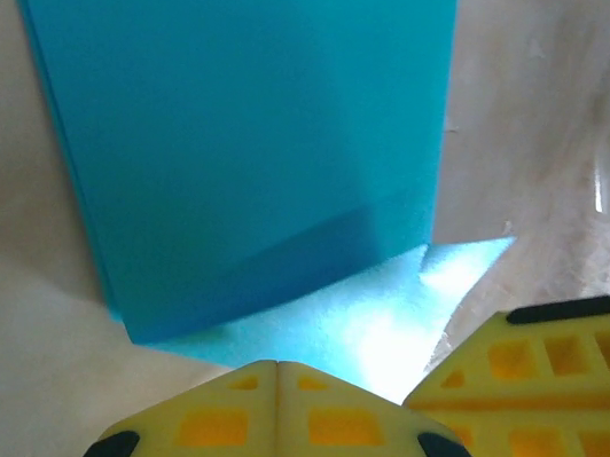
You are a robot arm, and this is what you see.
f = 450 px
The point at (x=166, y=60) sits 7 centimetres from the camera.
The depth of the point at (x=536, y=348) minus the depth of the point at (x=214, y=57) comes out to 4 centimetres.
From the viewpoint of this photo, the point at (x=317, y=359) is 12 centimetres away.
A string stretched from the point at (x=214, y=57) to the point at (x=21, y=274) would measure 5 centimetres.
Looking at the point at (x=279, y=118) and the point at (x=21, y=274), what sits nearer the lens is the point at (x=21, y=274).
